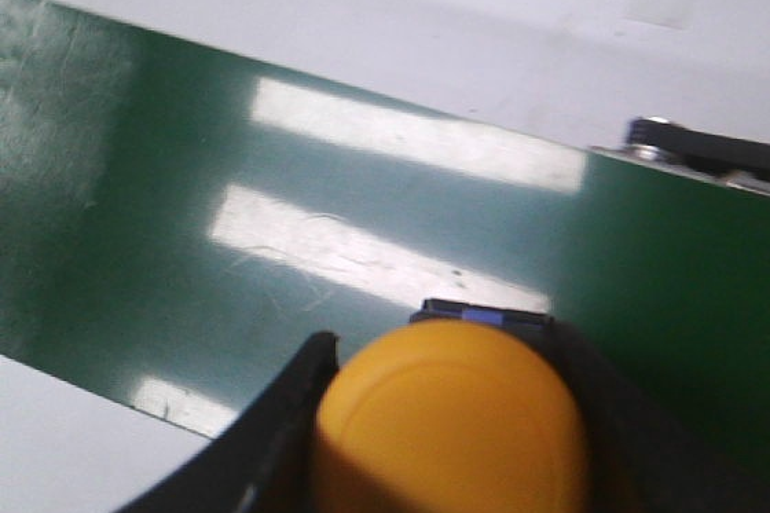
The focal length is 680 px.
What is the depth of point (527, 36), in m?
0.34
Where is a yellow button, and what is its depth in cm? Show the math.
Location: (450, 439)
Edge pixels: (316, 431), (583, 431)
Apparent span = 583 - 316 = 267 px
Real span ≈ 3.3 cm
Distance = focal length * real span / apparent span = 680 * 3.3 / 267 = 8.4 cm
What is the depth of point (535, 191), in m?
0.26
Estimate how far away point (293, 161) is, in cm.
27.2
